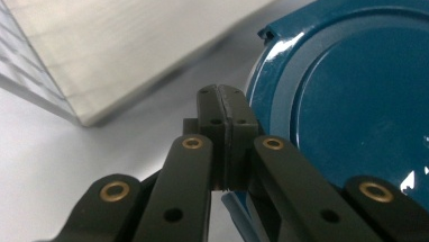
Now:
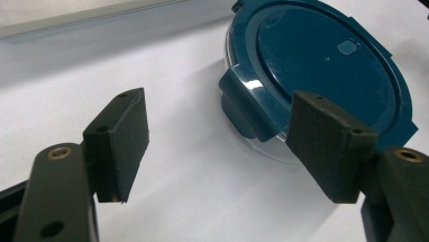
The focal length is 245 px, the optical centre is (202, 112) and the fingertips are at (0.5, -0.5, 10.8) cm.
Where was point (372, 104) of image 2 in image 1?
out of view
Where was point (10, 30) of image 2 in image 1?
[96, 119]
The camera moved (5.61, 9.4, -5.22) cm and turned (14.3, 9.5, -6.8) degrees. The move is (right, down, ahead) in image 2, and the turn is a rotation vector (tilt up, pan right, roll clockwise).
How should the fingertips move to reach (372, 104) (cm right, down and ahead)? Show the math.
In image 1: out of view, so can't triangulate
Depth by eye ≈ 17.1 cm
Right of the camera = (x - centre x) · depth / focal length = (372 - 202) · 17.1 / 245 = 11.9 cm
Down from the camera = (y - centre y) · depth / focal length = (104 - 112) · 17.1 / 245 = -0.6 cm
Offset = (right, down, depth) - fingertips = (11.9, -0.6, 17.1) - (0.5, -0.5, 10.8) = (11.4, -0.1, 6.3) cm
Between the fingers? no
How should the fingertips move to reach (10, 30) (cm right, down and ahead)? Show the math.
In image 1: (96, 119)
Lens distortion: small
With the camera's turn undone = (96, 119) rotated by (-14.3, -9.5, 6.8) degrees = (35, 168)
Disparity in y = 168 - 30 = 138 px
Pixels from centre = 168 - 112 = 56 px
Depth = (focal length · move down - pixels from centre · move ahead) / disparity = (245 · 9.4 - 56 · (-5.22)) / 138 = (2303 - (-292.32)) / 138 = 2595.32 / 138 = 18.8 cm
Right of the camera ≈ -14.9 cm
Down from the camera ≈ -6.4 cm
Offset = (right, down, depth) - fingertips = (-14.9, -6.4, 18.8) - (0.5, -0.5, 10.8) = (-15.4, -5.9, 8.0) cm
Between the fingers? no
